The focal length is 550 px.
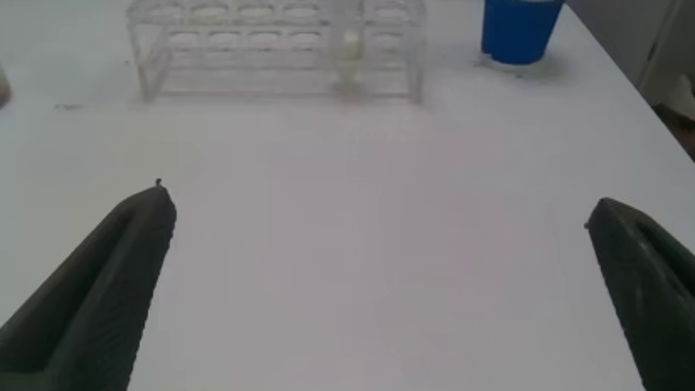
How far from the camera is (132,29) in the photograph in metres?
0.444

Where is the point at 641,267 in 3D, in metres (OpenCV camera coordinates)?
(0.054, 0.013, 0.100)

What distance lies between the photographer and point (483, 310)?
305 mm

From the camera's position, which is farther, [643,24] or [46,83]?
[643,24]

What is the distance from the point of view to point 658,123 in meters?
0.457

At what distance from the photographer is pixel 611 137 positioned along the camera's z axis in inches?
17.34

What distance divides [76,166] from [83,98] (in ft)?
0.334

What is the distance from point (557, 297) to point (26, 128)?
416 mm

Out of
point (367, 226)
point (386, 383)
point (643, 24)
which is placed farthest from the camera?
point (643, 24)

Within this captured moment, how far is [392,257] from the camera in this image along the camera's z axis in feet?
1.100

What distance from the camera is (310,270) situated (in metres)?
0.325

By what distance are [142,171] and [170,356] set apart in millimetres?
166

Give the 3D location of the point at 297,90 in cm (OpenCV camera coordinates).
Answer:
(-4.4, -9.1, 48.3)

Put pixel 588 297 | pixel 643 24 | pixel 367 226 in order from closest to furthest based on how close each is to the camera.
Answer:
1. pixel 588 297
2. pixel 367 226
3. pixel 643 24

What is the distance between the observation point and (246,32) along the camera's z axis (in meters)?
0.457

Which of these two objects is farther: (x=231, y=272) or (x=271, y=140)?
(x=271, y=140)

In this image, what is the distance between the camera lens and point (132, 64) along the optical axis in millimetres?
523

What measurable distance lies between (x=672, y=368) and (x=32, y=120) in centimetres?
48.3

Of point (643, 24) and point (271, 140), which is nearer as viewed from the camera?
point (271, 140)

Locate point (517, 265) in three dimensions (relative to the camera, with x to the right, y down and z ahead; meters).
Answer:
(0.103, 0.043, 0.332)

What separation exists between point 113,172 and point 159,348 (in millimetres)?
164

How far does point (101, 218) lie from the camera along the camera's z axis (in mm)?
358

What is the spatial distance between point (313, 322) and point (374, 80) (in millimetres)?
262
